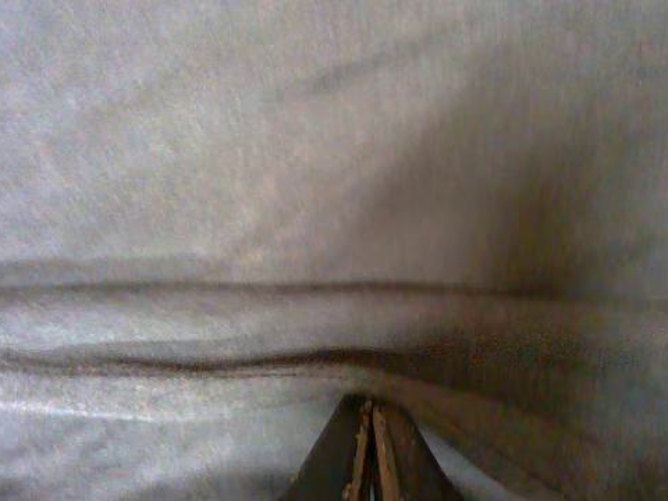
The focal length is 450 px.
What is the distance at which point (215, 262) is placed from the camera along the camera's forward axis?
0.117 metres

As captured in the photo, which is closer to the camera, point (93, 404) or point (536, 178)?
point (536, 178)

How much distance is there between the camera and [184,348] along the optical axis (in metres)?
0.121

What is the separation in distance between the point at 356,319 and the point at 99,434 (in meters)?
0.080

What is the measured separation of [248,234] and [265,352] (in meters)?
0.030

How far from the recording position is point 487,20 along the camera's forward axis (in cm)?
9.3

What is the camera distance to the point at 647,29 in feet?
0.278

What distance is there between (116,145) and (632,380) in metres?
0.135

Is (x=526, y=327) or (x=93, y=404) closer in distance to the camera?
(x=526, y=327)

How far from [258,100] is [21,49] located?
7.1 cm

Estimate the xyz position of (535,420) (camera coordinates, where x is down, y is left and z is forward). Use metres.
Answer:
(0.038, -0.045, 0.097)

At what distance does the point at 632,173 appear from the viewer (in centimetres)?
8.8

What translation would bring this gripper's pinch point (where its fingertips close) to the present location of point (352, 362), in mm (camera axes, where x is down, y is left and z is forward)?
(-8, 3, 13)

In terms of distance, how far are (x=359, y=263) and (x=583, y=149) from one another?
0.055m

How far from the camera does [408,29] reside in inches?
3.87

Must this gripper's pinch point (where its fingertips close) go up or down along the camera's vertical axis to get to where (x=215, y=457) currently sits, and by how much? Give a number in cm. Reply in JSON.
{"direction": "down", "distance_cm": 1.9}

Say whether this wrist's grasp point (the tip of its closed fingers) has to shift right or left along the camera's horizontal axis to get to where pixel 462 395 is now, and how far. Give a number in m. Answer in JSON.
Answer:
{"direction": "right", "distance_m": 0.022}

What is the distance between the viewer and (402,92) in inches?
3.94

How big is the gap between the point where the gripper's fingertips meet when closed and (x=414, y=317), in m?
0.023

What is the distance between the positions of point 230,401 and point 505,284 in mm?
73

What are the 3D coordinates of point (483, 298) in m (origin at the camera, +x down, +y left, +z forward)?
(0.011, -0.033, 0.098)

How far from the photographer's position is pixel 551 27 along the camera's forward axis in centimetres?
9.0

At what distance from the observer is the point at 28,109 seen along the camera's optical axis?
0.129 m

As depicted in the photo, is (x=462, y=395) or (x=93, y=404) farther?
(x=93, y=404)

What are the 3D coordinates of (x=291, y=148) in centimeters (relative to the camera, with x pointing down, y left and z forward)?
(-2.4, 1.0, 10.9)
